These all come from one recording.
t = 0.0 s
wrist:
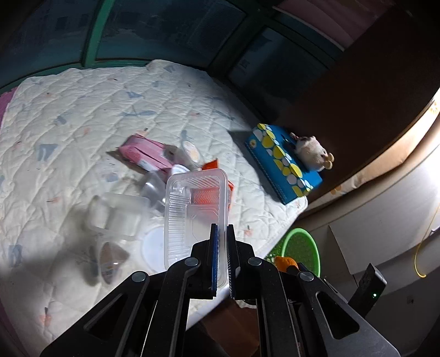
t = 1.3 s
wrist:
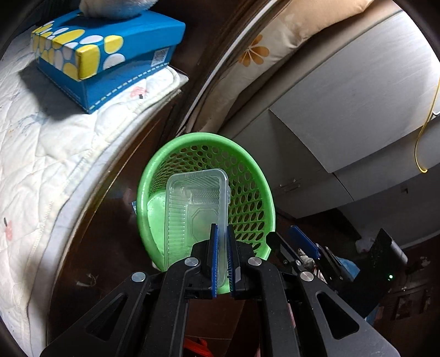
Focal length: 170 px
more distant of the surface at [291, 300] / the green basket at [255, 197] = the green basket at [255, 197]
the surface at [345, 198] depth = 72.9 cm
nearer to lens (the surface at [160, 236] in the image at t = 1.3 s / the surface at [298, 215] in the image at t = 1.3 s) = the surface at [160, 236] in the image at t = 1.3 s
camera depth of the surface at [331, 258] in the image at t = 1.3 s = 17.9 cm
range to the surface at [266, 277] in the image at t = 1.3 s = 6.5 cm
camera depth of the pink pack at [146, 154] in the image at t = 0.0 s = 27.3 cm
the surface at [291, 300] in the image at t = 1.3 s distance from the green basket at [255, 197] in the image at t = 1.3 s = 31.7 cm
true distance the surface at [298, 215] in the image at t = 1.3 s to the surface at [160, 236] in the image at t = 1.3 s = 89.1 cm
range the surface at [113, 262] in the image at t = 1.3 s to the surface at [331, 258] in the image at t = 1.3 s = 70.7 cm
